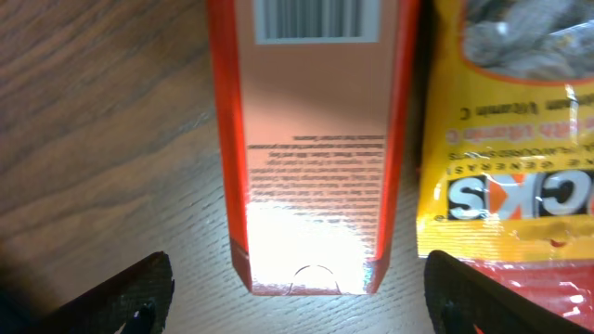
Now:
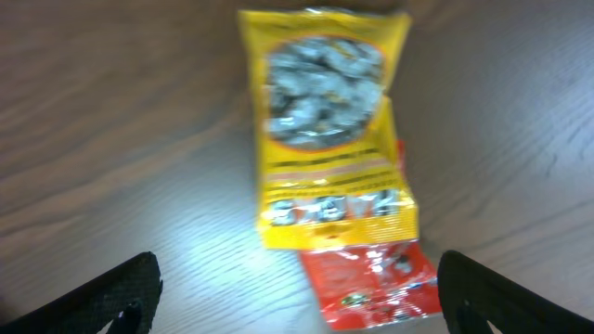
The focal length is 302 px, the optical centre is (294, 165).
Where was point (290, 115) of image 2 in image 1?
[512, 16]
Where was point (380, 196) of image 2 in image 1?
out of view
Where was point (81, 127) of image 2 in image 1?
[149, 63]
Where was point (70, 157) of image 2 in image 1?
[135, 109]
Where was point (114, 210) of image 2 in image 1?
[194, 189]
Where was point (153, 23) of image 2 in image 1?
out of view
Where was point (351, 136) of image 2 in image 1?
out of view
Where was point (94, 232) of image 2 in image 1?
[167, 219]
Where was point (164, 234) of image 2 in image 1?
hidden
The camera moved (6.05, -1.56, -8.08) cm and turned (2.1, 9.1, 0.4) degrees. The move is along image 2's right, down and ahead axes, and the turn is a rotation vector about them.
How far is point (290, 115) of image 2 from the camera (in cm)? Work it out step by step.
In image 1: (512, 16)
Lens distortion: small
With the camera's turn undone = (512, 16) rotated by (-2.1, -9.1, -0.4) degrees = (442, 41)
Disparity in x = 442 − 290 = 152 px
Pixels from centre = 442 − 294 = 148 px
Depth = (focal length × move right − pixels from centre × move ahead) / disparity = (302 × 6.05 − 148 × (-8.08)) / 152 = (1827.1 − (-1195.84)) / 152 = 3022.94 / 152 = 19.9 cm
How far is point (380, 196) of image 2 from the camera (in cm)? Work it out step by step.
In image 1: out of view, so can't triangulate
Depth by eye ≈ 21.0 cm
